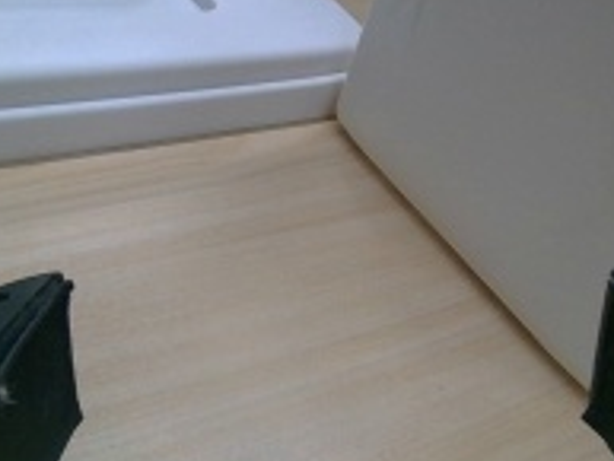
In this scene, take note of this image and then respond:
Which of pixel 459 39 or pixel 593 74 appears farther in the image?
pixel 459 39

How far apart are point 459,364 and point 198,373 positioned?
85mm

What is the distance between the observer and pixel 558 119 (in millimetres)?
209

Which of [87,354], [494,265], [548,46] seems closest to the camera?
[87,354]

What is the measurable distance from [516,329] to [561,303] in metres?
0.023

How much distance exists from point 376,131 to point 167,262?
0.103 meters

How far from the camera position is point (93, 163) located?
0.771ft

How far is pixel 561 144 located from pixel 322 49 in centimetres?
10.9

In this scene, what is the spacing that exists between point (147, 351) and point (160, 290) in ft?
0.074

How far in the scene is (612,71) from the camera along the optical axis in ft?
0.633

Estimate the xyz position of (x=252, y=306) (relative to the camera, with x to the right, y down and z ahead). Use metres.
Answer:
(-0.017, 0.024, 0.210)

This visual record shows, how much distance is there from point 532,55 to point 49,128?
0.502 ft

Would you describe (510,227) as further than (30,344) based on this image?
Yes

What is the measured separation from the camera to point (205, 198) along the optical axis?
9.44 inches

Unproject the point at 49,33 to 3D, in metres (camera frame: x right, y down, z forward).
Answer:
(-0.087, -0.067, 0.233)

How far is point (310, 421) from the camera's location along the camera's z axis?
187 mm

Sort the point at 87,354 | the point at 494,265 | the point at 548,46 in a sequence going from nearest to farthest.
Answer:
the point at 87,354 < the point at 548,46 < the point at 494,265

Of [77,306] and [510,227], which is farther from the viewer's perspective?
[510,227]

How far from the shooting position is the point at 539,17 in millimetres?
207

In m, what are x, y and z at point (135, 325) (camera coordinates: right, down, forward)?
(-0.049, 0.027, 0.192)

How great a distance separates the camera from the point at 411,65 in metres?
0.250

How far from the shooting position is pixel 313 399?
19.2 cm

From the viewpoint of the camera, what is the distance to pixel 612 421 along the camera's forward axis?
3.81 inches
